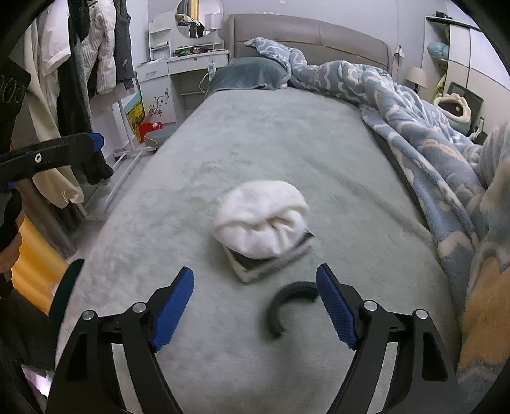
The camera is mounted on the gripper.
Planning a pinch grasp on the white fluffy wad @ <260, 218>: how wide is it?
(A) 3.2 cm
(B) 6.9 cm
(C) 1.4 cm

(B)

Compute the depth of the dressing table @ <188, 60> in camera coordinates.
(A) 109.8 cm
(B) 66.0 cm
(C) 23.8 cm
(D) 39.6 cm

(A)

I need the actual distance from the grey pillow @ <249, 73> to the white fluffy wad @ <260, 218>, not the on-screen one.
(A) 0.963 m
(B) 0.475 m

(A)

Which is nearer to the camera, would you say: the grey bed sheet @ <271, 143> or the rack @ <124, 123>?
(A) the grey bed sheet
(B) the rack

(A)

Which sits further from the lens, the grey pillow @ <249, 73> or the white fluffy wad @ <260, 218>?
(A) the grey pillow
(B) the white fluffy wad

(A)

